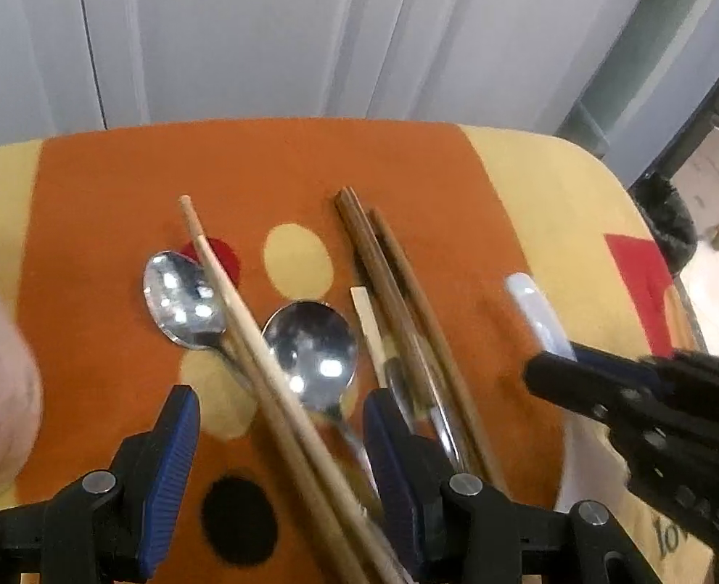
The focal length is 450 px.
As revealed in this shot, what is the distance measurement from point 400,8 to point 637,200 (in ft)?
2.022

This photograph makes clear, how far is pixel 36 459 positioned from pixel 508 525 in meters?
0.165

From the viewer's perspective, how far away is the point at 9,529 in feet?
0.182

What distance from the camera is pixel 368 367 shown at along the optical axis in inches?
7.41

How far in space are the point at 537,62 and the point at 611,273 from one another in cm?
62.0

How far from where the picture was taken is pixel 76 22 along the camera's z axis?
435mm

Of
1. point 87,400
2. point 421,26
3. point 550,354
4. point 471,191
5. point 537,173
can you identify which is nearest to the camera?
point 87,400

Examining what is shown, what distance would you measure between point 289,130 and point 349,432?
0.169 m

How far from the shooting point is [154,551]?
0.214 ft

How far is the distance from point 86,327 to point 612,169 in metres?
0.950

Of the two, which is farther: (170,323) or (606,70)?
(606,70)

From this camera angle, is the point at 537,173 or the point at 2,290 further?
the point at 537,173

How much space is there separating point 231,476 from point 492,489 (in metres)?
0.108

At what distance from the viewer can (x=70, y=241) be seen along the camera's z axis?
0.583 ft

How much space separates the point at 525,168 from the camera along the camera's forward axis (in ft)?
0.939

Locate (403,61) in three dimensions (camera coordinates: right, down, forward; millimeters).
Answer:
(85, -372, 659)

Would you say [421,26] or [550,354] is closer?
[550,354]

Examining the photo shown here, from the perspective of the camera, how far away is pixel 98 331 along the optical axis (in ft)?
0.534

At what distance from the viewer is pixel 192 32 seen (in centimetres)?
51.8

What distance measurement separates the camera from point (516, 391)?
0.203 metres

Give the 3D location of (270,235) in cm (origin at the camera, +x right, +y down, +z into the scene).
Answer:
(-4.2, -2.7, 20.7)

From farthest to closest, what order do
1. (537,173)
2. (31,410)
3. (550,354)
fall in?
(537,173) > (550,354) > (31,410)

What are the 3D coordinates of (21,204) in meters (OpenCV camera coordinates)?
(-0.172, -0.047, 0.179)
